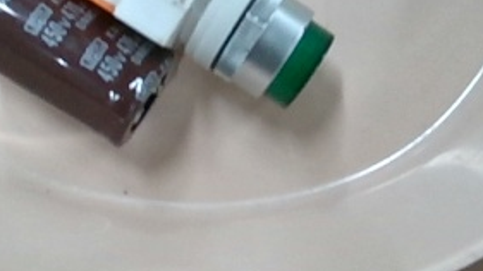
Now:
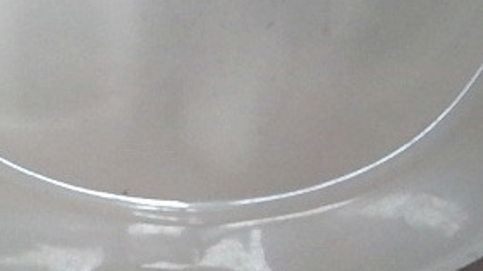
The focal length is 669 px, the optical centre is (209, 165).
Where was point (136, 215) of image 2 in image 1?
moved
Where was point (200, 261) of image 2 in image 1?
moved
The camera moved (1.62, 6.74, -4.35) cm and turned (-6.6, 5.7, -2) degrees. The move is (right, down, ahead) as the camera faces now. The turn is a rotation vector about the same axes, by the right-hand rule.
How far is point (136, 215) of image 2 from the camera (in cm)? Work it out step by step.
In image 1: it moved, so can't triangulate
Depth ~ 19.6 cm
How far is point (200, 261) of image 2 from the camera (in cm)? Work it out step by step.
In image 1: it moved, so can't triangulate
Depth ~ 17.9 cm
